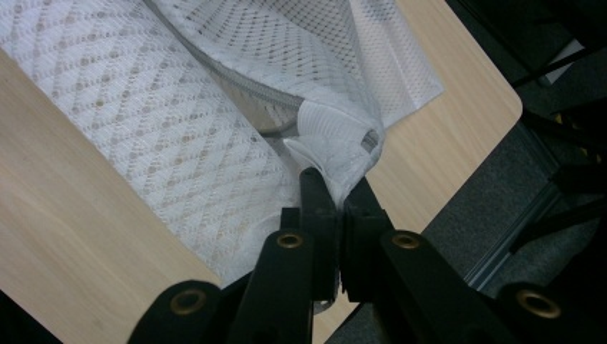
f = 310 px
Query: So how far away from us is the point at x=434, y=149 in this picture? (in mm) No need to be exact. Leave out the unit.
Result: 410
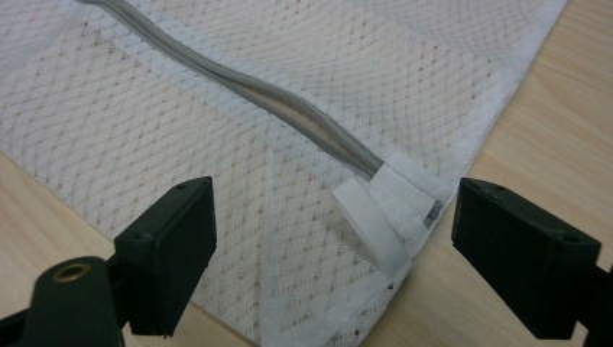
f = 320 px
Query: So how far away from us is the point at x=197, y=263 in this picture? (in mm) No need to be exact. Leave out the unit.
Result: 80
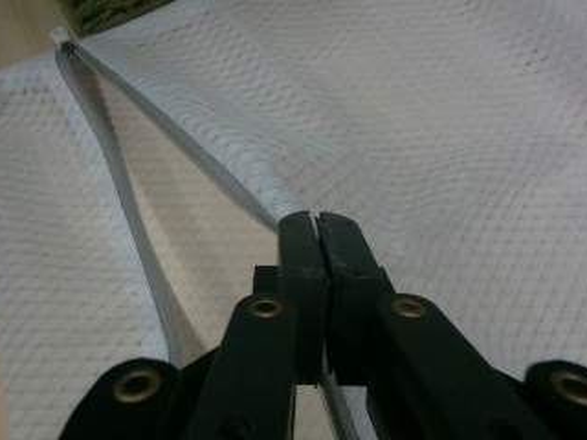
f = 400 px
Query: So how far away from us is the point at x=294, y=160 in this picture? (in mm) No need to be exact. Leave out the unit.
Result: 183
